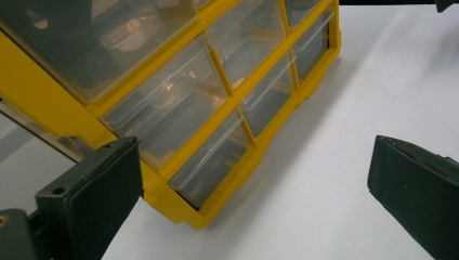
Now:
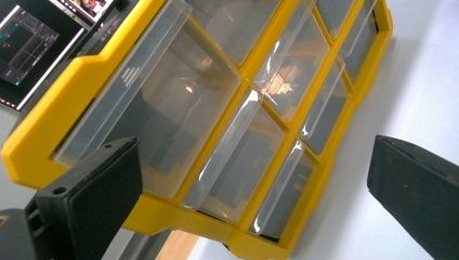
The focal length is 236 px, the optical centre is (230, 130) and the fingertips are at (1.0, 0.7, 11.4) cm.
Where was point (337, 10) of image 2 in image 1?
[298, 8]
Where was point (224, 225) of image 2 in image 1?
[143, 164]
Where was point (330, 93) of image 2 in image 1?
[277, 78]
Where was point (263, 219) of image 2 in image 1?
[184, 179]
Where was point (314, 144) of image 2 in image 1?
[253, 124]
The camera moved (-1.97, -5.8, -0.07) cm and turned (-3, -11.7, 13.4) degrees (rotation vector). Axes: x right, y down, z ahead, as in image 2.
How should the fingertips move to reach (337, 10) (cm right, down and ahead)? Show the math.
In image 1: (298, 8)
Lens distortion: small
Corrected for the turn = (298, 8) rotated by (3, 11.7, -13.4) degrees = (321, -38)
Shift in y = -38 - 10 = -48 px
Pixels from centre = -38 - 130 = -168 px
Depth = (focal length * move down - pixels from centre * move ahead) / shift = (236 * (-5.8) - (-168) * (-0.07)) / (-48) = (-1368.8 - 11.76) / (-48) = -1380.56 / (-48) = 28.8 cm
Right of the camera: about 13.2 cm
Down from the camera: about -14.8 cm
Offset = (right, down, depth) - fingertips = (13.2, -14.8, 28.8) - (1.0, 0.7, 11.4) = (12.2, -15.5, 17.4) cm
Between the fingers? no
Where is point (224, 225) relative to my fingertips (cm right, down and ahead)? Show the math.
In image 1: (143, 164)
Lens distortion: small
Corrected for the turn = (143, 164) rotated by (3, 11.7, -13.4) degrees = (203, 163)
Shift in y = 163 - 225 = -62 px
Pixels from centre = 163 - 130 = 33 px
Depth = (focal length * move down - pixels from centre * move ahead) / shift = (236 * (-5.8) - 33 * (-0.07)) / (-62) = (-1368.8 - (-2.31)) / (-62) = -1366.49 / (-62) = 22.0 cm
Right of the camera = (x - centre x) * depth / focal length = (224 - 230) * 22.0 / 236 = -0.6 cm
Down from the camera = (y - centre y) * depth / focal length = (225 - 130) * 22.0 / 236 = 8.9 cm
Offset = (right, down, depth) - fingertips = (-0.6, 8.9, 22.0) - (1.0, 0.7, 11.4) = (-1.6, 8.2, 10.6) cm
Between the fingers? no
